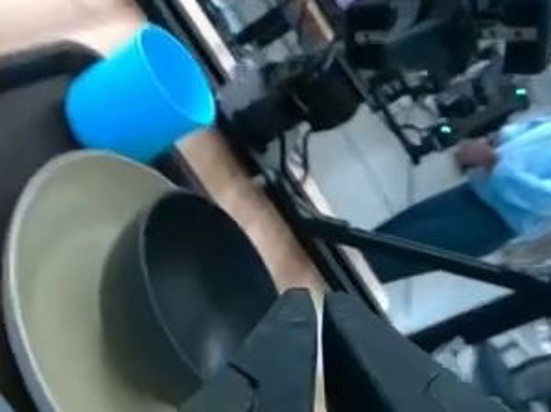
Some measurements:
Depth estimate for the spot at (13, 177), please. (Unit: millimetres) Reply in plain English.
Maybe 399 mm.
The spot at (504, 170) vs the spot at (56, 317), which is nearer the lens? Reply in plain English.
The spot at (56, 317) is nearer the lens.
Given 220 mm, is the spot at (227, 217) nearer the camera than that?
No.
What's the distance from my viewpoint to the spot at (139, 354), in millimetres? Reply in plain English.
Estimated at 341 mm.
Which is the more faraway one, the spot at (537, 48) or the spot at (356, 65)? Reply in plain English.
Looks like the spot at (356, 65).
how far between the spot at (537, 48) and the spot at (504, 170)
(Unit: millimetres) Reply in plain English.
About 1870 mm apart.
What's the length of the vector from the spot at (139, 354) to the spot at (13, 177), in millimetres? Reply in plain English.
That's roughly 154 mm.
